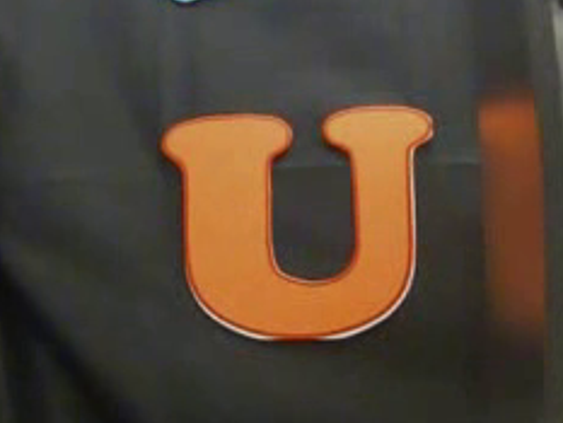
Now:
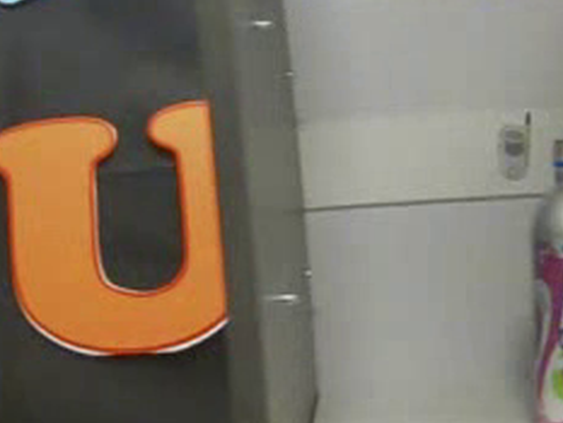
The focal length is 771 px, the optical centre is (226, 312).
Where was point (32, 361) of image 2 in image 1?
[201, 344]
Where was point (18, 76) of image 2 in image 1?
[192, 71]
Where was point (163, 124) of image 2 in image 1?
[338, 125]
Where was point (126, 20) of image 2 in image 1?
[299, 25]
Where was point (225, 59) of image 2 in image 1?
[556, 85]
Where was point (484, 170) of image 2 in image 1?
out of view
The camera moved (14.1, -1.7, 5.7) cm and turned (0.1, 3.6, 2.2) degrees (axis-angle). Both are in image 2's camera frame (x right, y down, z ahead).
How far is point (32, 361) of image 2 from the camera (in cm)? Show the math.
In image 1: (201, 344)
Lens distortion: too large to triangulate
Estimated depth ≈ 93.8 cm
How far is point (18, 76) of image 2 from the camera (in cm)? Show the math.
In image 1: (192, 71)
Lens distortion: too large to triangulate
Estimated depth ≈ 89.9 cm
